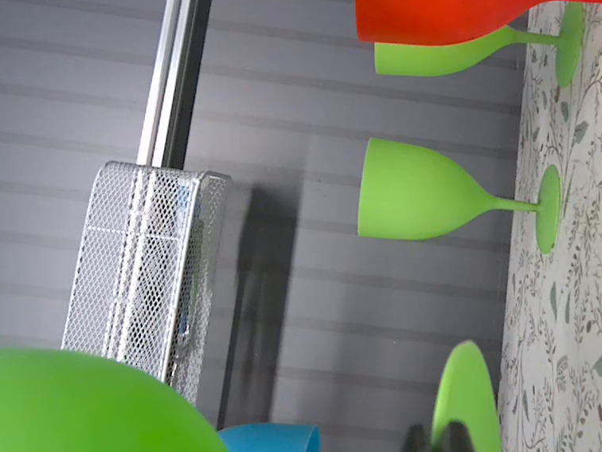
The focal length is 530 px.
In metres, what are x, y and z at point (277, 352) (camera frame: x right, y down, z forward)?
(-0.020, 0.143, 0.716)

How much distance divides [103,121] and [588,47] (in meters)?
0.608

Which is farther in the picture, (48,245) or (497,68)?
(48,245)

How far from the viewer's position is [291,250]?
712 millimetres

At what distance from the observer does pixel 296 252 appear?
711 mm

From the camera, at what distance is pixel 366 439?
694 millimetres

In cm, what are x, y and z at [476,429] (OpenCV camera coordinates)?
(3.7, 3.9, 11.2)

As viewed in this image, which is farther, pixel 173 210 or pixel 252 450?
pixel 173 210

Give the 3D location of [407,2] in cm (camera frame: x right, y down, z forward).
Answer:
(5.9, -11.8, 28.7)

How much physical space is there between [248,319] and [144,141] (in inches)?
9.50

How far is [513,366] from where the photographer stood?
21.35 inches

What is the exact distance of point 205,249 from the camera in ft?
2.098

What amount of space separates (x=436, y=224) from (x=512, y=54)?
33.5 cm

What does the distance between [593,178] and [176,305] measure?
1.399ft

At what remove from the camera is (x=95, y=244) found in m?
0.622

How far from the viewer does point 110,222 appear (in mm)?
619

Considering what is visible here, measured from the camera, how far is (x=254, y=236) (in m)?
0.722

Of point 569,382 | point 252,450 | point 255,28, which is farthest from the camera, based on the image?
point 255,28

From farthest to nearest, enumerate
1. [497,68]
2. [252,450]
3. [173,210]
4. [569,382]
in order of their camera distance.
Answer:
[497,68], [173,210], [252,450], [569,382]

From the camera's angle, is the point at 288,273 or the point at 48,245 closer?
the point at 288,273

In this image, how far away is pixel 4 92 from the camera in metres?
0.782

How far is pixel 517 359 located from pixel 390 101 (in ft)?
1.105

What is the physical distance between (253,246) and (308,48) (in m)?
0.251
